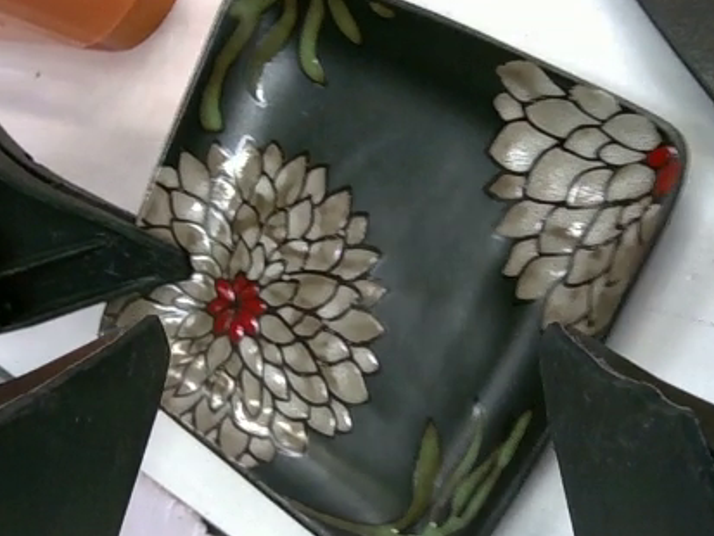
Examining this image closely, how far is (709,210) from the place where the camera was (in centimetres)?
21.4

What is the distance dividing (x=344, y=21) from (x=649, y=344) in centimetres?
17.2

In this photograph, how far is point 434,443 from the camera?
0.829 feet

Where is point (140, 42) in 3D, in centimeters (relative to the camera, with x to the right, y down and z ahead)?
(-13.6, -14.2, 42.8)

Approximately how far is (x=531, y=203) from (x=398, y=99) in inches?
2.84

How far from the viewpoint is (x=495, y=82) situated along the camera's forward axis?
0.246m

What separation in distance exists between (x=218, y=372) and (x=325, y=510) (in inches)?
3.19

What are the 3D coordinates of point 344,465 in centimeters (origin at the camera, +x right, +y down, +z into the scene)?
(-0.5, 8.0, 27.5)

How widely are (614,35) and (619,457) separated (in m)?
0.187

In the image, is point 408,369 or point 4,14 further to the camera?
point 4,14

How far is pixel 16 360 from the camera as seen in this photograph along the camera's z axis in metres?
0.467

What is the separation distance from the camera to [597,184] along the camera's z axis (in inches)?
8.85

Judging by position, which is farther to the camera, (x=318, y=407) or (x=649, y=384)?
(x=318, y=407)

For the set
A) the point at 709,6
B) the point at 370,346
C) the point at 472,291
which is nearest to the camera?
the point at 709,6

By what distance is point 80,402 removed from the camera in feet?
0.354

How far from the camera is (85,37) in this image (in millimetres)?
393

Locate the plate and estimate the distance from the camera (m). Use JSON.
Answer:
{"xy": [415, 272], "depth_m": 0.266}

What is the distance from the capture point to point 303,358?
29.1cm
